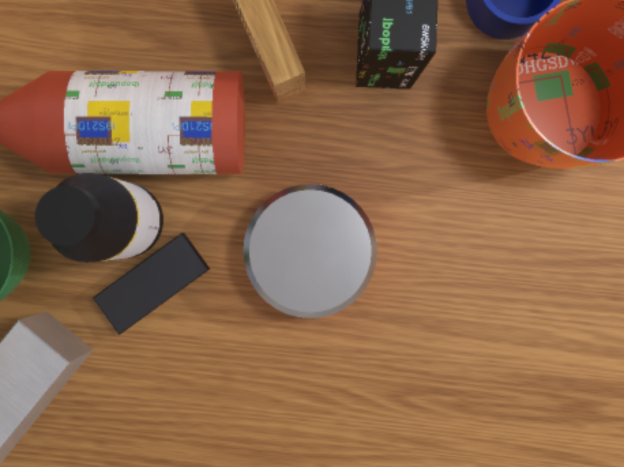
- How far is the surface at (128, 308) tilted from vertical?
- 90 deg
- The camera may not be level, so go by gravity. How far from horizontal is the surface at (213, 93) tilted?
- 26 deg
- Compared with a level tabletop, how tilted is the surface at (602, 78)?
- 81 deg
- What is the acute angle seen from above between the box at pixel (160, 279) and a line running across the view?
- 36 deg
